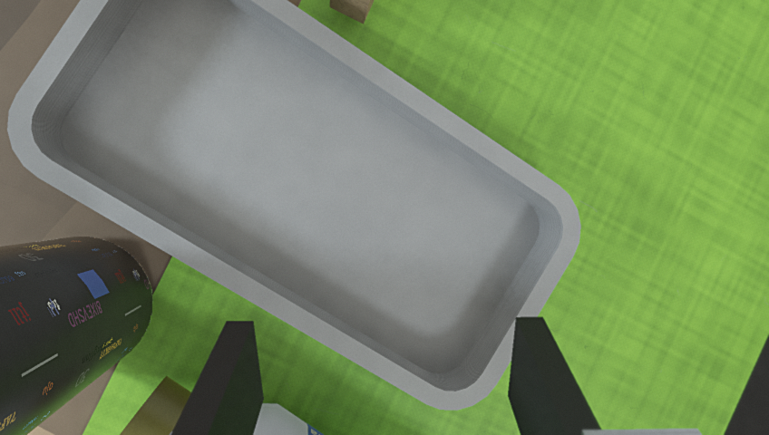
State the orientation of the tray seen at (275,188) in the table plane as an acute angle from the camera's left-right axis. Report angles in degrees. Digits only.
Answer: 32
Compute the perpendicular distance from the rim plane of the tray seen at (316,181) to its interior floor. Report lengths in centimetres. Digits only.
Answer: 2
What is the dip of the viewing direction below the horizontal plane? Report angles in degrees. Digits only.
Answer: 82
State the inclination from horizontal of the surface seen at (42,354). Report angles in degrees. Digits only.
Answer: 90
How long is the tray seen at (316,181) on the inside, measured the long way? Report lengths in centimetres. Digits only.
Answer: 19
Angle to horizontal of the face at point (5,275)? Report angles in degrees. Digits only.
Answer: 90
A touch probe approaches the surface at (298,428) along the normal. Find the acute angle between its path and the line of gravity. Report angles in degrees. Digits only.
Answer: 86
